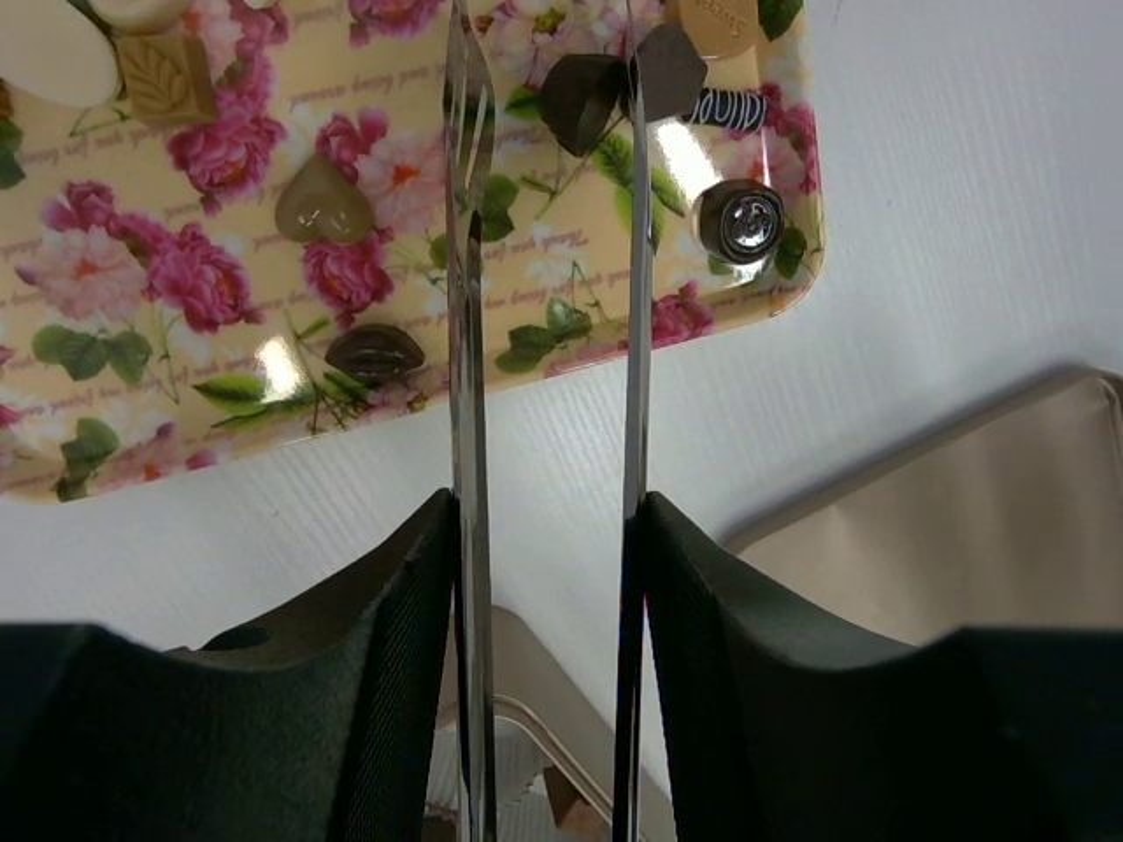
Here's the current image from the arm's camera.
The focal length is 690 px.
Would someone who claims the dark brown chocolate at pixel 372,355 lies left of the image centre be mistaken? no
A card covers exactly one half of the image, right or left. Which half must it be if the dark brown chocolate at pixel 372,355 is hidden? left
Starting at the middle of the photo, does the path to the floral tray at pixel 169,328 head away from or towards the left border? towards
